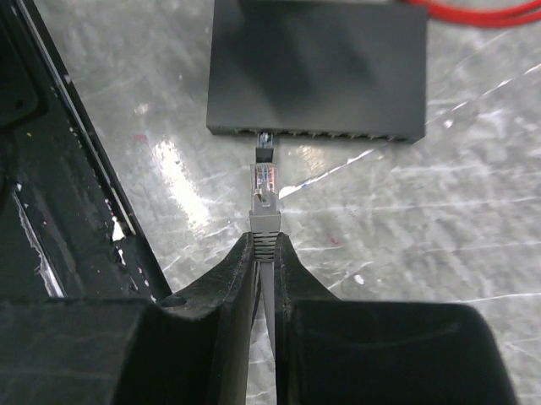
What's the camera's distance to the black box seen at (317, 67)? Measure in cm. It's 24.2cm away.
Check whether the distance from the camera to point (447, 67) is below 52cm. Yes.
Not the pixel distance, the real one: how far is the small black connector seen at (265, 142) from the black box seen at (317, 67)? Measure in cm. I'd say 6.6cm.
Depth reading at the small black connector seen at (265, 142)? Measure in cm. 24.8cm, roughly.
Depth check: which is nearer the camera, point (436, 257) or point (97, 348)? That's point (97, 348).
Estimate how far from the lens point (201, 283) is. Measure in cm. Its depth is about 8.9cm.
